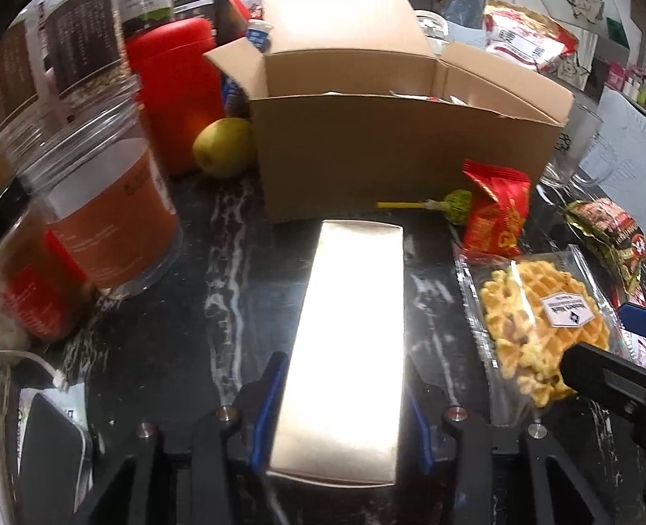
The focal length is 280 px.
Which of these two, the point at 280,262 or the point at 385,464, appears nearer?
the point at 385,464

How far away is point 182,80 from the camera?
7.03 inches

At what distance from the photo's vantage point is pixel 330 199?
0.178 metres

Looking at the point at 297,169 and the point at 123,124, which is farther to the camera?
the point at 297,169

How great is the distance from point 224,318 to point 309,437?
3.68 inches

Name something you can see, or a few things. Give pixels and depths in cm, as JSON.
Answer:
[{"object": "gold box", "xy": [349, 339], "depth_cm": 8.6}]

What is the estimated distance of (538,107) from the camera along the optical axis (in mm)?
165

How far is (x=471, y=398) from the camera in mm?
109

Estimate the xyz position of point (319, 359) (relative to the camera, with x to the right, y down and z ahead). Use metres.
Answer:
(-0.001, 0.030, 0.082)

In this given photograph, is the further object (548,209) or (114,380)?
(548,209)

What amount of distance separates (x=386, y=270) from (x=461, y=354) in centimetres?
6.7

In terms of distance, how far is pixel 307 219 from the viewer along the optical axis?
19.2 centimetres

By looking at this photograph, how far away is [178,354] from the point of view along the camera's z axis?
12.9cm

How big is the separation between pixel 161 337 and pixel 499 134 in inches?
9.49

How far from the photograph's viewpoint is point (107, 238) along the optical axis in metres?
0.120

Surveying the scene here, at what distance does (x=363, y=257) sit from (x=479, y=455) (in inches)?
3.19

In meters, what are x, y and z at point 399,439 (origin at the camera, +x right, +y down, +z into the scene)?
(0.021, 0.049, 0.064)

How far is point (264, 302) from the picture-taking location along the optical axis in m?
0.150
